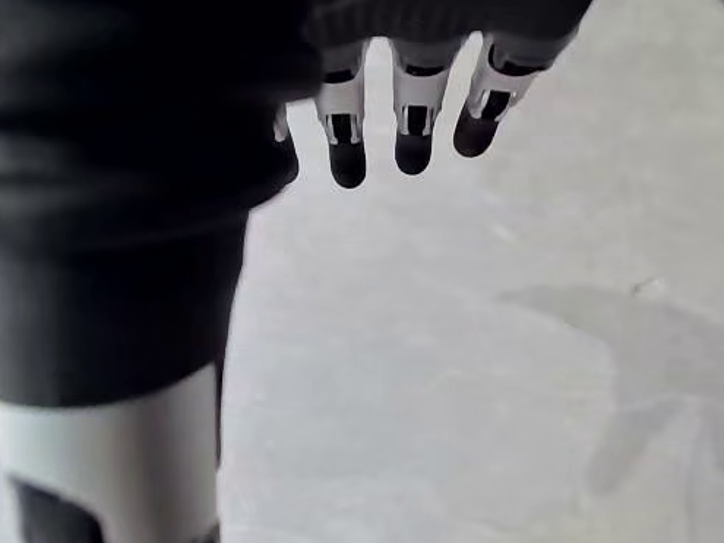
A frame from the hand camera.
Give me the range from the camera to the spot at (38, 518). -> I'd say 6.2 cm.
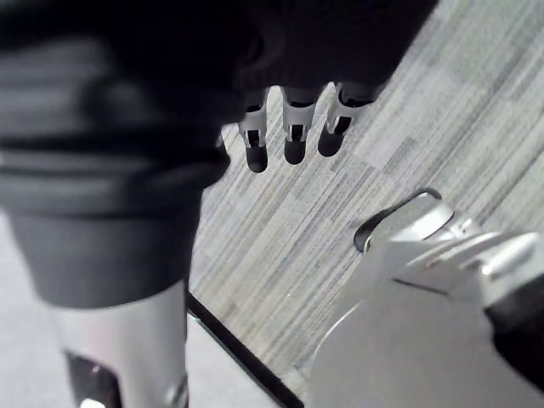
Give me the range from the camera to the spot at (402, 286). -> I'd say 19.5 cm.
